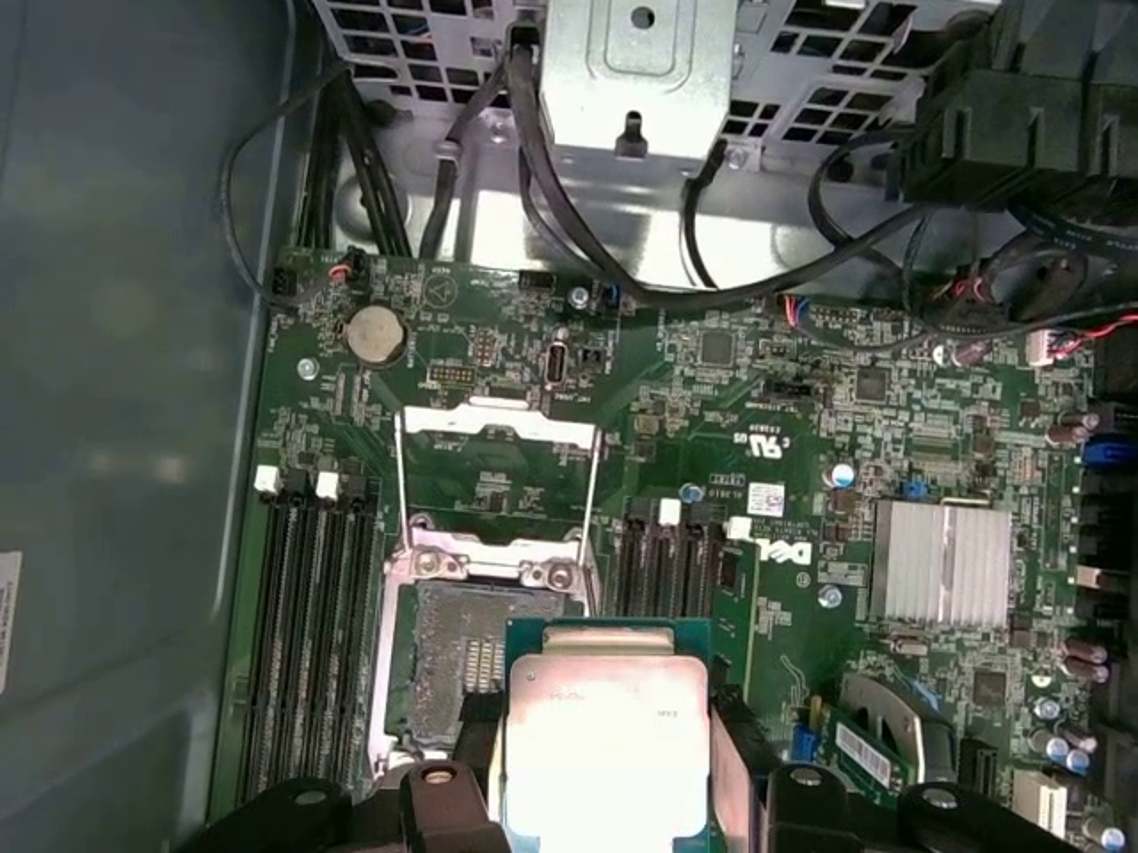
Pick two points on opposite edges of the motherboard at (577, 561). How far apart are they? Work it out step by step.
Actual span: about 30.0 cm
Edge pixels: (242, 531), (1073, 607)
Span in pixels = sqrt((1073 - 242)^2 + (607 - 531)^2) = 834 px
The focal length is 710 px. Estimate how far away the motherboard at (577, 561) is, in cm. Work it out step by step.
Depth = focal length * actual span / span in pixels = 710 * 30.0 / 834 = 25.5 cm
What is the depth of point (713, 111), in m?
0.178
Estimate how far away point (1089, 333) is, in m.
0.261
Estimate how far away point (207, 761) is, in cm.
24.3
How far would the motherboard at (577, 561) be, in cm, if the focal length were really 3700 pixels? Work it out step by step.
Depth = focal length * actual span / span in pixels = 3700 * 30.0 / 834 = 133.1 cm
